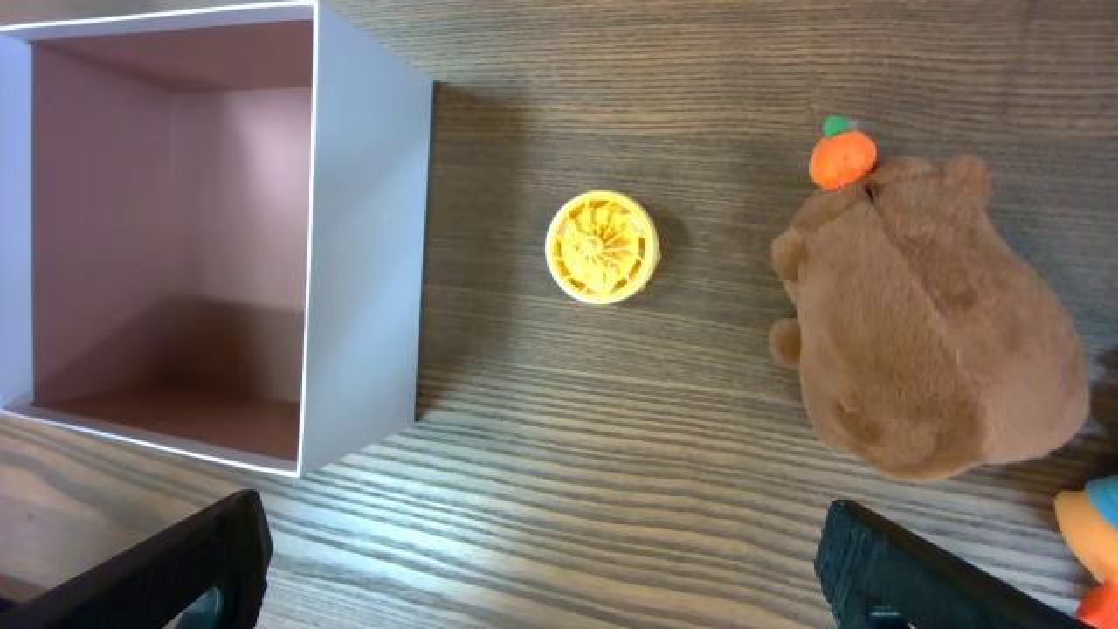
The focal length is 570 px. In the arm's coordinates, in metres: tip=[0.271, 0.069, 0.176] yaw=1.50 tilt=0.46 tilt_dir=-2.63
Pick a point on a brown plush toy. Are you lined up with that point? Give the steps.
Brown plush toy: pixel (930, 341)
Spot straight below the gripper: (658, 367)
Gap right in the picture ≈ 0.087 m
Gap up in the picture ≈ 0.023 m
Picture right, in the arm's axes = (cos(yaw), sin(yaw)) = (cos(1.50), sin(1.50)) = (0.071, 0.997)
Picture up, in the arm's axes = (-sin(yaw), cos(yaw)) = (-0.997, 0.071)
Move = gap right * picture right + gap up * picture up = 0.087 * (0.071, 0.997) + 0.023 * (-0.997, 0.071) = (-0.017, 0.088) m
New position = tip + move = (0.271, 0.069) + (-0.017, 0.088) = (0.254, 0.157) m
Distance to move = sqrt((-0.017)^2 + 0.088^2) = 0.090 m
Lined up (within 0.02 m)? 0.090 >= 0.02, so no
